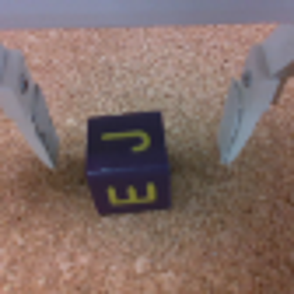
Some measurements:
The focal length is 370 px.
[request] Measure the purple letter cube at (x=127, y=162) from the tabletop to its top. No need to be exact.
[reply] Its top is 37 mm up.
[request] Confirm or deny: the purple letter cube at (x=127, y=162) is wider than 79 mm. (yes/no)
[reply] no
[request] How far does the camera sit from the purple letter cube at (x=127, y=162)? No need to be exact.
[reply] Its depth is about 158 mm.
